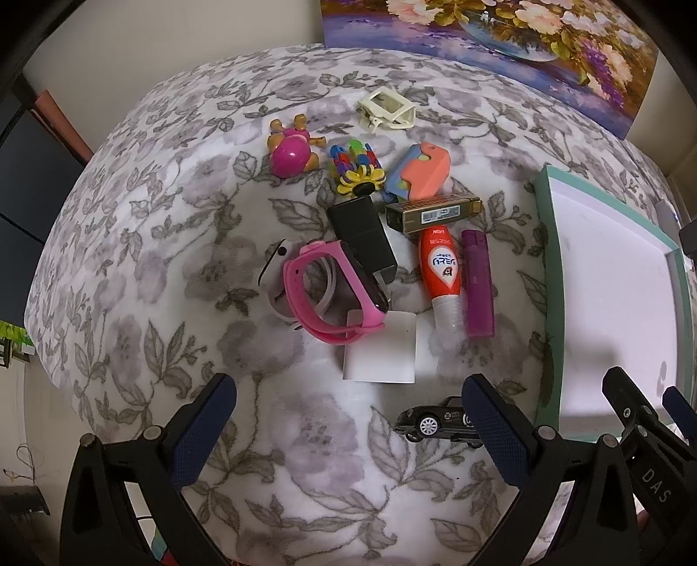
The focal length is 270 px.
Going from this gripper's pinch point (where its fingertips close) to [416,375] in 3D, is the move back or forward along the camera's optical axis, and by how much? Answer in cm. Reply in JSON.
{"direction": "forward", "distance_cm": 3.6}

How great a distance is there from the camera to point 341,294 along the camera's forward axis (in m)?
0.186

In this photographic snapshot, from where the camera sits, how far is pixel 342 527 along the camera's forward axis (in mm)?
137

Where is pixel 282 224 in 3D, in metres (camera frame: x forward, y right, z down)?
(0.207, -0.053, -0.060)

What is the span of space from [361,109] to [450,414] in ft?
0.991

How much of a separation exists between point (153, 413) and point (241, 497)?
105 mm

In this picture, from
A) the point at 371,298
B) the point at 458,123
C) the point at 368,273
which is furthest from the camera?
the point at 458,123

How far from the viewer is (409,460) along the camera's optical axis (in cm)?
15.0

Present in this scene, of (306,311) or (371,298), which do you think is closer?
(371,298)

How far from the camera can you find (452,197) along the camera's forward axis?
0.180 m

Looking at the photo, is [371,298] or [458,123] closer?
[371,298]

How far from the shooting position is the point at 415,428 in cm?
12.8

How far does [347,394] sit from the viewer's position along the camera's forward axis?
167 millimetres

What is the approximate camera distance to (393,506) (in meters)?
0.140

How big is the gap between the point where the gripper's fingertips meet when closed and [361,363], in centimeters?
1.9

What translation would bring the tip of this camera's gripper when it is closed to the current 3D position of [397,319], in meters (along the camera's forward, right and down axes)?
(0.022, 0.029, -0.023)

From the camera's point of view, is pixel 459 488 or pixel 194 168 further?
pixel 194 168

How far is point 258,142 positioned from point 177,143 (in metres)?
0.149

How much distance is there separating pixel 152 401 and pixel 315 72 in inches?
17.78

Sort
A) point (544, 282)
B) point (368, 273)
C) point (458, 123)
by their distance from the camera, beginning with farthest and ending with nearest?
point (458, 123) → point (544, 282) → point (368, 273)

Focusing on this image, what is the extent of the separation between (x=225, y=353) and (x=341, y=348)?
0.087 meters

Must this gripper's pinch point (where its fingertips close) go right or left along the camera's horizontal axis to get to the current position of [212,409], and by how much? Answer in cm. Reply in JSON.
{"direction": "left", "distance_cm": 4.9}

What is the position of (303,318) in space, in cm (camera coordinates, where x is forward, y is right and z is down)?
(15.2, -2.5, 1.1)

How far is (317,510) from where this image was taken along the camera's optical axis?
143 mm

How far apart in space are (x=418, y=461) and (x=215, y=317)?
0.595 ft

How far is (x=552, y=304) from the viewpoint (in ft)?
0.514

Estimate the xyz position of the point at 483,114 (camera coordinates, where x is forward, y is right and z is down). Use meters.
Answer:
(0.230, 0.161, -0.219)
